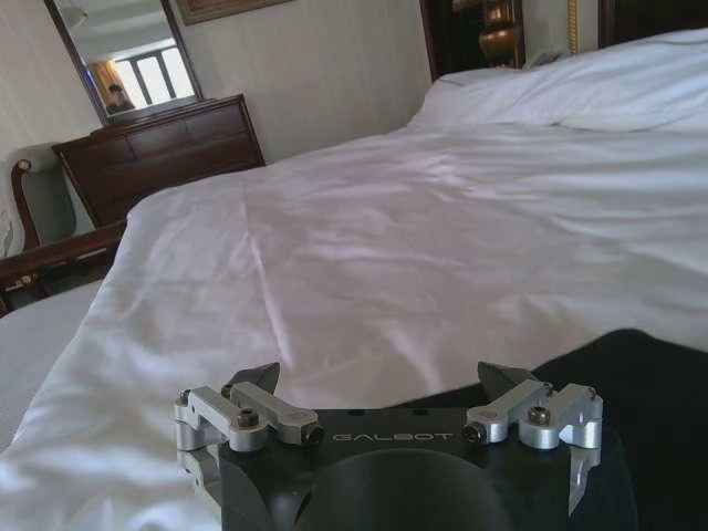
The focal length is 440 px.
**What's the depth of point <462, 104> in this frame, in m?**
1.346

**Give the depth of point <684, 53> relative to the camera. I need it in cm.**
81.7

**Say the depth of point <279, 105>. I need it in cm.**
328.4

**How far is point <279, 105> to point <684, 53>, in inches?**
113.0

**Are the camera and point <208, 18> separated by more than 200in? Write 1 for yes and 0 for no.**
0

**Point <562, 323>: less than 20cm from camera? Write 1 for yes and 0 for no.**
0

